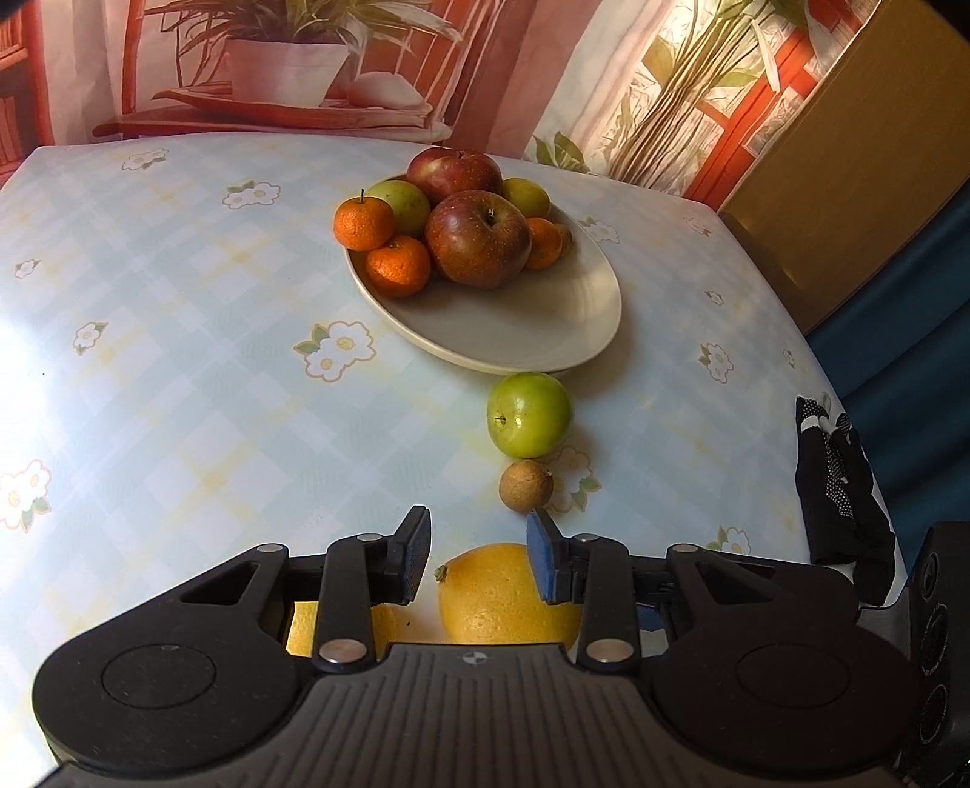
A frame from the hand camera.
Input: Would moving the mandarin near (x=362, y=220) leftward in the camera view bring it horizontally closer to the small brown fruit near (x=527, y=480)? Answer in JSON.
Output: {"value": "no"}
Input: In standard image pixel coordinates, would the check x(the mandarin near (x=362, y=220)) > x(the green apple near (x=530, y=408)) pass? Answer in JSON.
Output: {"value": "no"}
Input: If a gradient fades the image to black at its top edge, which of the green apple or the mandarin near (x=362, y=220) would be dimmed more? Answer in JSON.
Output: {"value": "the mandarin"}
